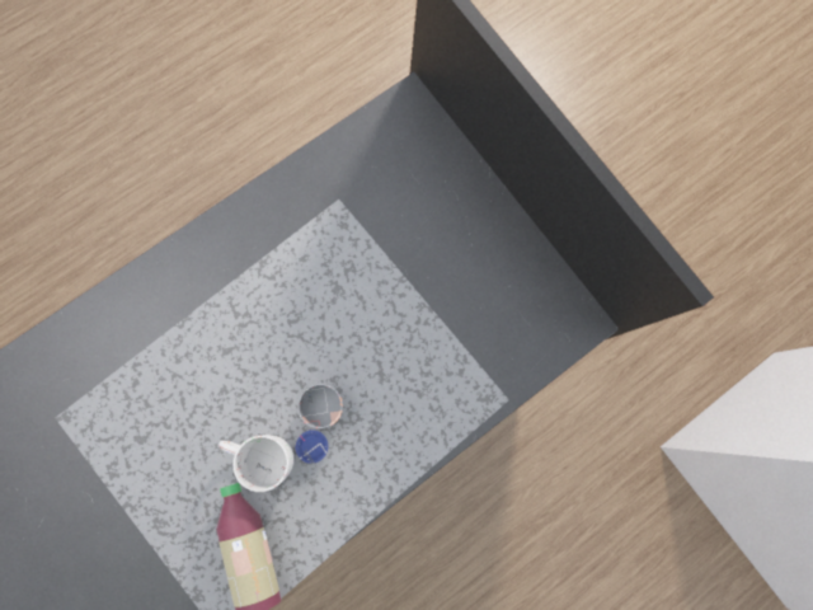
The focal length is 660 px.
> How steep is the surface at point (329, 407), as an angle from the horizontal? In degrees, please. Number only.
0
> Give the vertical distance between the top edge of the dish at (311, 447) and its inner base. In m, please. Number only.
0.006
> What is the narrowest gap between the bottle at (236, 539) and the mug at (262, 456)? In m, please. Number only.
0.011
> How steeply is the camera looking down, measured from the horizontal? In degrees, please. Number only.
80
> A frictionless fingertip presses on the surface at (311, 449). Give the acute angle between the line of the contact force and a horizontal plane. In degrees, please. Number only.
89
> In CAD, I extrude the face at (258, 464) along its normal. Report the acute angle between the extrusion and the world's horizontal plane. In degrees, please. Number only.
90
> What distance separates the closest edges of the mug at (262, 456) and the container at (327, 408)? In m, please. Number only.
0.043
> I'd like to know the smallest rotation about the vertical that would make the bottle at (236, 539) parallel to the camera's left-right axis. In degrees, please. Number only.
74
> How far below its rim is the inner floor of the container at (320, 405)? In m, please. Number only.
0.039
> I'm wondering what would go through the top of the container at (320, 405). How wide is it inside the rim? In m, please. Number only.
0.064
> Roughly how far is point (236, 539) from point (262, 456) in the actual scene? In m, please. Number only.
0.130
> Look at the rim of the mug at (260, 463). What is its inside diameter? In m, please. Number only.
0.075
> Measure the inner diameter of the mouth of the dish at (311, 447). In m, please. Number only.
0.043
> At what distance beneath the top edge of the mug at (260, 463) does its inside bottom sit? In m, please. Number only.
0.077
